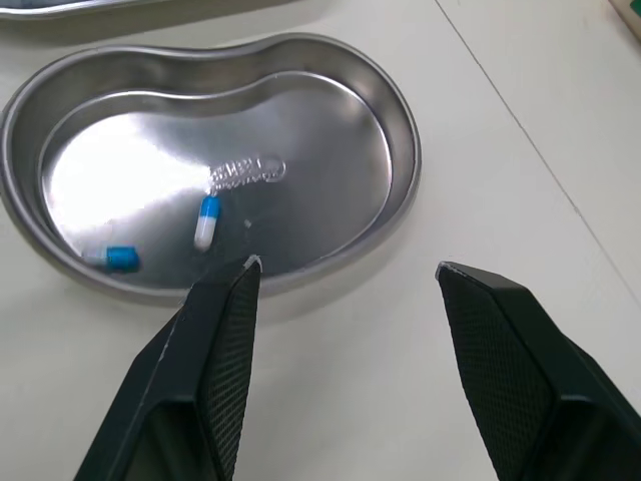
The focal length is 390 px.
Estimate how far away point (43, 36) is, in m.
0.17
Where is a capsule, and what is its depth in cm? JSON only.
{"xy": [210, 207], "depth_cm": 16.8}
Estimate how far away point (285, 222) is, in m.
0.18
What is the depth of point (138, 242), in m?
0.16
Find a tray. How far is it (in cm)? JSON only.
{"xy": [116, 132], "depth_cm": 16.7}
